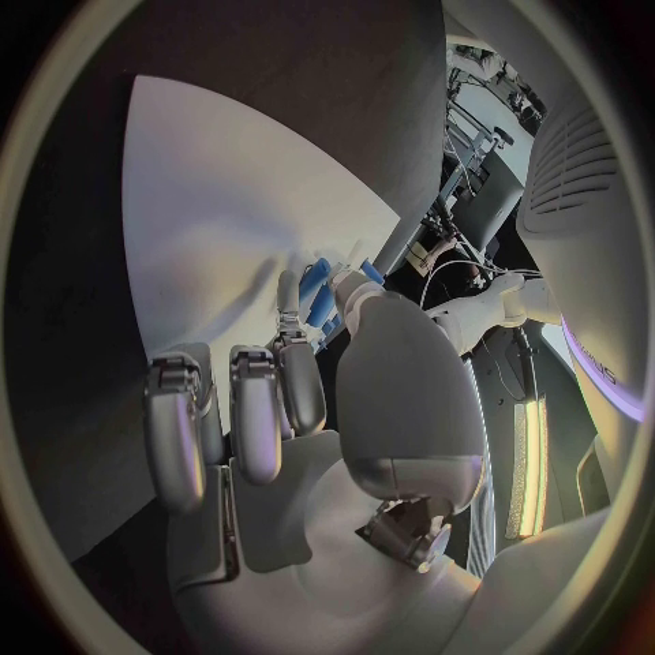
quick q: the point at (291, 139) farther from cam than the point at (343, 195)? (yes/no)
no

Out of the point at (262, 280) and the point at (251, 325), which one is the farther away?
the point at (251, 325)

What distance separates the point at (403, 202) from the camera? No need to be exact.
about 0.28 meters

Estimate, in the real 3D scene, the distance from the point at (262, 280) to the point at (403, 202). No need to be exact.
about 0.28 meters

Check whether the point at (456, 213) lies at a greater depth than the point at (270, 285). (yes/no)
yes

